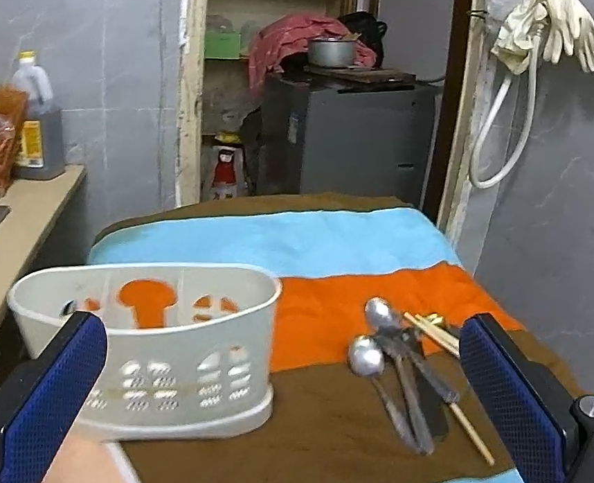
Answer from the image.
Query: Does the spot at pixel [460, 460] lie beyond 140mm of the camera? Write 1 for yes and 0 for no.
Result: 1
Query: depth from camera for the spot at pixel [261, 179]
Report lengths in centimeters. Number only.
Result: 184.9
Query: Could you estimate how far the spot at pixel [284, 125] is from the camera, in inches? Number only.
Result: 57.7
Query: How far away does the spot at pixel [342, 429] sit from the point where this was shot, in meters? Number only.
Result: 0.330
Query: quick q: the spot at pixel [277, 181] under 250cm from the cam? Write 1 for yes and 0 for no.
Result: 1
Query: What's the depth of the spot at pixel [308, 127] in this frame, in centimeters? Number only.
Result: 128.4
